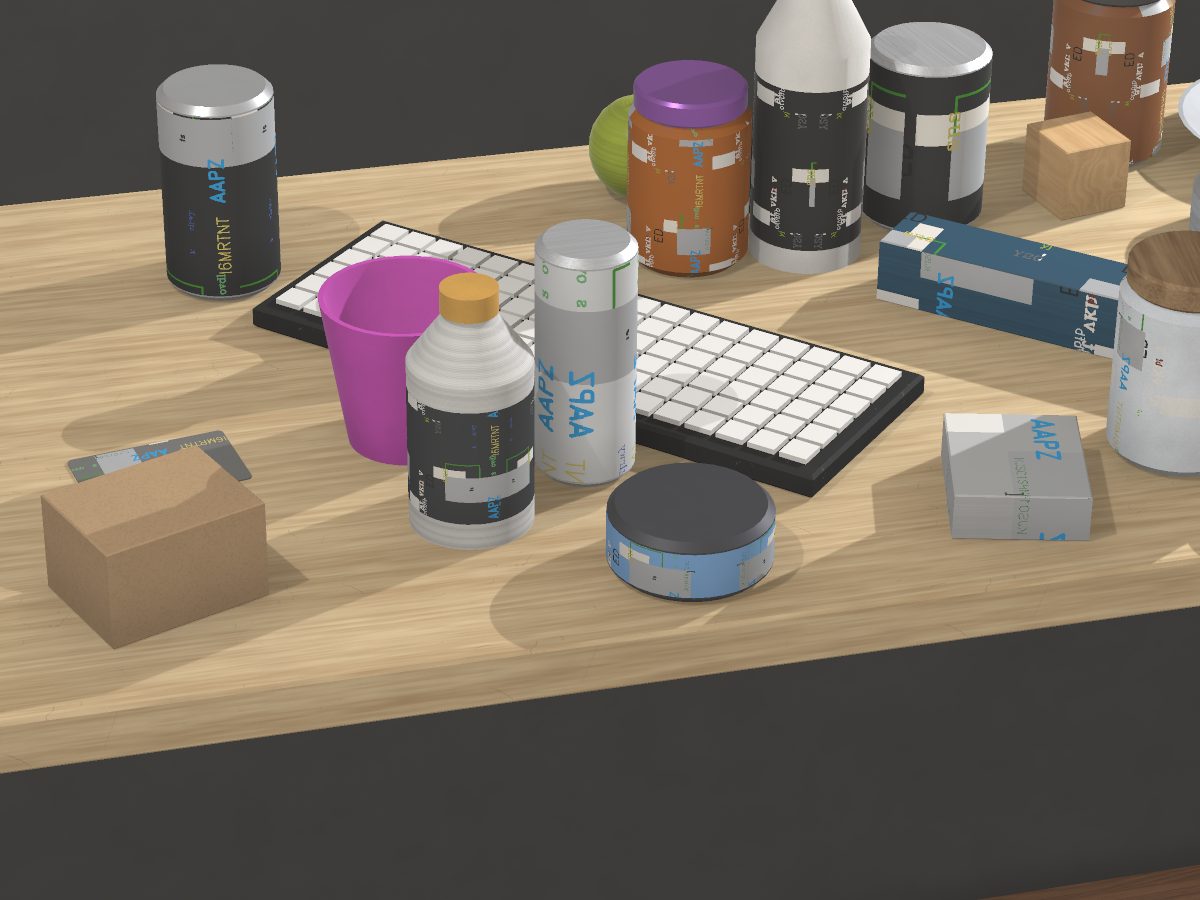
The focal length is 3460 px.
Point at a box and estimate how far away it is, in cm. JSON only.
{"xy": [1015, 477], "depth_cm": 177.1}
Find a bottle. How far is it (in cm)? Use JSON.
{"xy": [470, 422], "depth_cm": 171.8}
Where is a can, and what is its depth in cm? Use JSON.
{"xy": [926, 123], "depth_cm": 202.2}
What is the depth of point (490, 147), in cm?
235.0
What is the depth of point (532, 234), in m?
2.061
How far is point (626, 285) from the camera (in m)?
1.756
